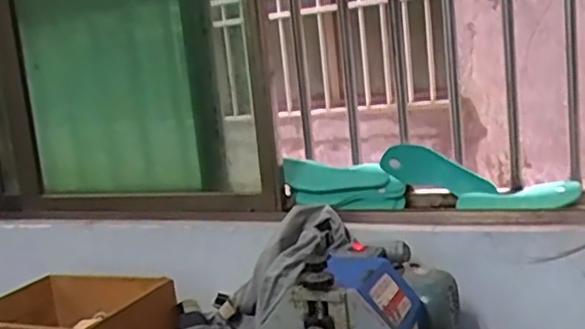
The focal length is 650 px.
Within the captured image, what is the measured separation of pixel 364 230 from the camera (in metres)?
1.218

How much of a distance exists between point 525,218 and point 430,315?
0.271 meters

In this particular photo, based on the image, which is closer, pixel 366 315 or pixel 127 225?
pixel 366 315

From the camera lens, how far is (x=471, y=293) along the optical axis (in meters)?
1.147

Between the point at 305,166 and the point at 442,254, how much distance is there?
0.386 meters

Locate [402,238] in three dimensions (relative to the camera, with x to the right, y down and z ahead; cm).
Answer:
(19.2, 13.0, 114.3)

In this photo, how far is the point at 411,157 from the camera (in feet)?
4.440

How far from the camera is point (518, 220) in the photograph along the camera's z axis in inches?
45.19

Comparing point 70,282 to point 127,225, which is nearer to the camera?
point 70,282

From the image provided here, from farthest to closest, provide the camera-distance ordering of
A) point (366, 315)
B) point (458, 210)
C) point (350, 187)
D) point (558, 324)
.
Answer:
point (350, 187), point (458, 210), point (558, 324), point (366, 315)

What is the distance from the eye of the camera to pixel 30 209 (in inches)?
63.32

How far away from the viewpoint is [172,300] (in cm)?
128.0

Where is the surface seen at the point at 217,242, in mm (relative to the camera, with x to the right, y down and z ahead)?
(-154, 159, 1334)

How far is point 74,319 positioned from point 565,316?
92.6cm

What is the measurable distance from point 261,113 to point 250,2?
0.223m

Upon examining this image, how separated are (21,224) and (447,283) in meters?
1.029

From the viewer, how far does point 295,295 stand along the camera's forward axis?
0.891m

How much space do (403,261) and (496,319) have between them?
201 mm

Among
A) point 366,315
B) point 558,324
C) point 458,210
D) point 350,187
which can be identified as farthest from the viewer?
point 350,187

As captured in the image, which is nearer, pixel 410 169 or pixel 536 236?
pixel 536 236

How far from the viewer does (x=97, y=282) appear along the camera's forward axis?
134.0 centimetres

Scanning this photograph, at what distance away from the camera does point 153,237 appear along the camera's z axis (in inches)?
54.21

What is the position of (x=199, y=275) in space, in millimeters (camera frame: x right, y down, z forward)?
(-188, 224, 1319)
